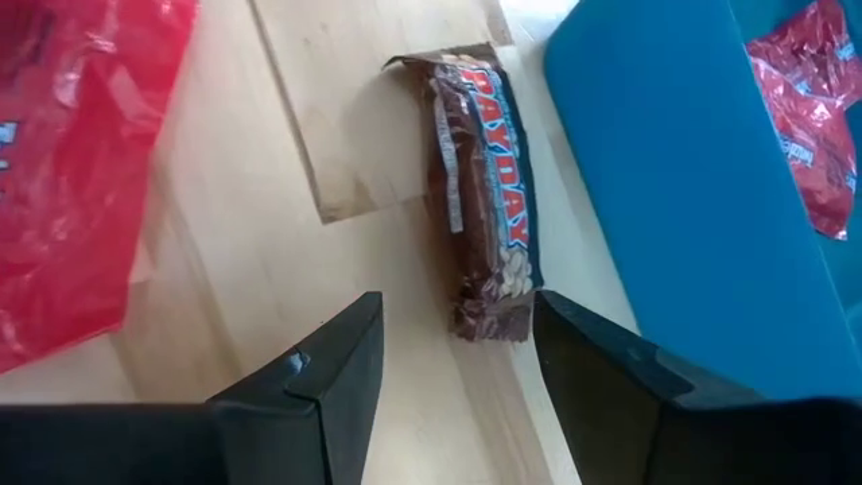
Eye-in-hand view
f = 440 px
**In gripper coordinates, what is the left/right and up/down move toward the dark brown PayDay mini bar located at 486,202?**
right: 0.005m, up: 0.022m

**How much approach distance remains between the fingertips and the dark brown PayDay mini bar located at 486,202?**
0.025m

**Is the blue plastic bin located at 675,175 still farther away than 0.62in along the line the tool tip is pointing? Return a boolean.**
true

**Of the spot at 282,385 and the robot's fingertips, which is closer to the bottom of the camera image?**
the spot at 282,385

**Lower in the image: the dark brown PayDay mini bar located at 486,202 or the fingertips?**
the fingertips

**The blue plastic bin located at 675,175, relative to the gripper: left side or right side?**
right

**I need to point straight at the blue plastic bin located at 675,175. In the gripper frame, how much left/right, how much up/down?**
right: 0.061m, up: 0.029m

